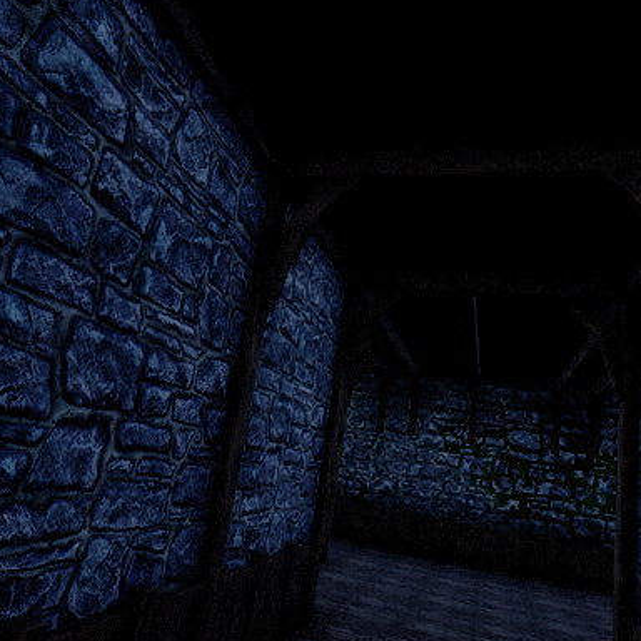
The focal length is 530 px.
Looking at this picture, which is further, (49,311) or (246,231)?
(246,231)

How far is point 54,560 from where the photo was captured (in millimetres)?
2915

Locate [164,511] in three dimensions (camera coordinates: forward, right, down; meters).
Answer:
(3.90, -1.15, 1.41)

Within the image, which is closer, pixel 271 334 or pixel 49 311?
pixel 49 311

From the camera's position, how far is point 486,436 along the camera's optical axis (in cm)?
1522

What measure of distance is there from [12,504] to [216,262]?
7.68ft

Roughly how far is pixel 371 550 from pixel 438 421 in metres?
4.15

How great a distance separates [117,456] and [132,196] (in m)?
1.65

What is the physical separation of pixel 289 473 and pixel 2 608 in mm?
3923

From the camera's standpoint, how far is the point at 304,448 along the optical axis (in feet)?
22.3

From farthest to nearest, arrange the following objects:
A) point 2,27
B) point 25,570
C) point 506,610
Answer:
point 506,610, point 25,570, point 2,27

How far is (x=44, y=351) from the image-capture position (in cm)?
278

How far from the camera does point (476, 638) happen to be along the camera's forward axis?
24.7ft

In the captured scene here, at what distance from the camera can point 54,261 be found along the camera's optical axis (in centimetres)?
281

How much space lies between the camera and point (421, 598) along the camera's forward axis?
9.42 m

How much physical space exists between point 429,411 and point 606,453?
4790 mm

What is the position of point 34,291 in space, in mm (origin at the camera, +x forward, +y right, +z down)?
(2699, -1445, -144)

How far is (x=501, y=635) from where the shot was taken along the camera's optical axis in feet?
25.9

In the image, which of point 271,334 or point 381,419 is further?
point 381,419

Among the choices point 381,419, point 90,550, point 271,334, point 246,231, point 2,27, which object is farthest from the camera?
point 381,419

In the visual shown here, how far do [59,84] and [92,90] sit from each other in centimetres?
24

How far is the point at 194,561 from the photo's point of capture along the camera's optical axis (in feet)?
14.3

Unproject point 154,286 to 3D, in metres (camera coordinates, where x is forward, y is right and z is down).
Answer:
(3.63, -1.13, -0.23)
